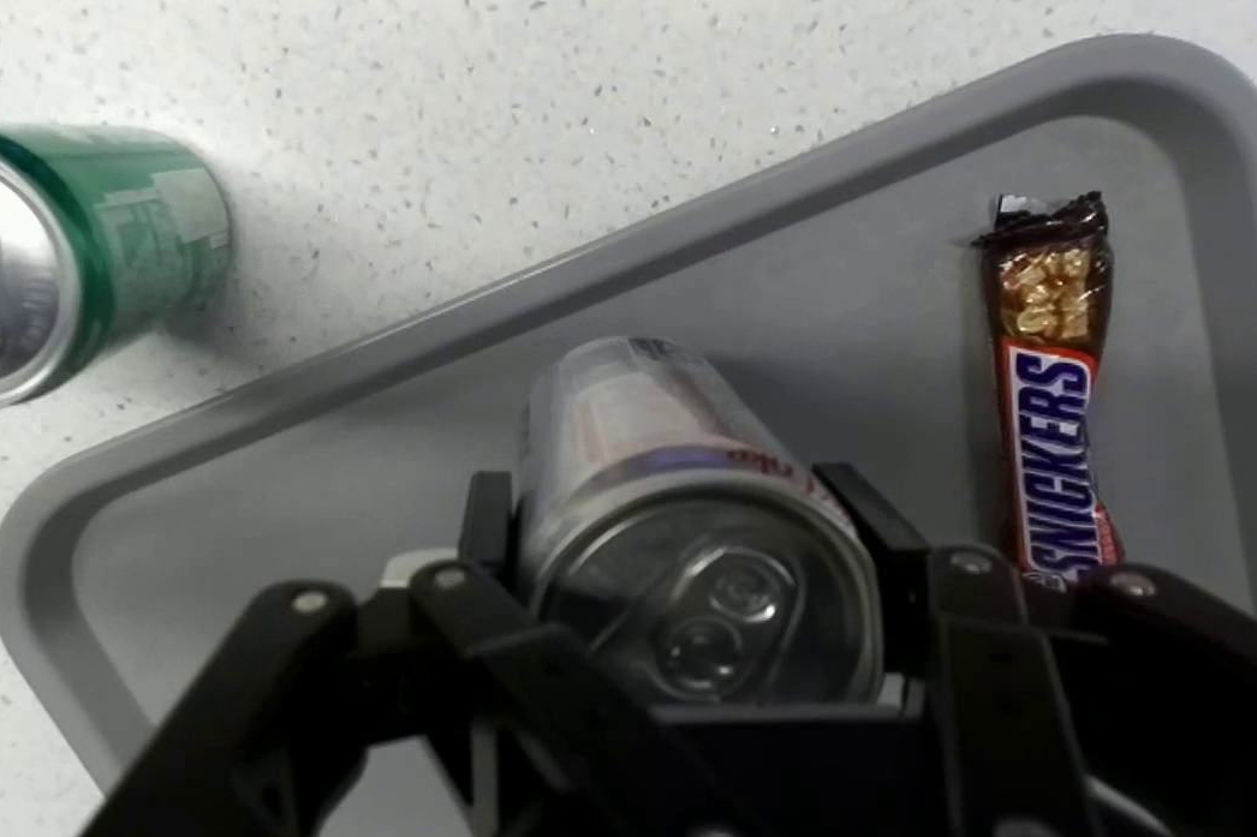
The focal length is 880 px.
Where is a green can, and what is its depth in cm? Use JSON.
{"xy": [144, 228], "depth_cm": 19.6}
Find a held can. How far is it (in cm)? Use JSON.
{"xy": [649, 422], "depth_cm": 15.7}
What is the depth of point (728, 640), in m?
0.14
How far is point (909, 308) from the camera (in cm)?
27.2
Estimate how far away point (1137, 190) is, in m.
0.26
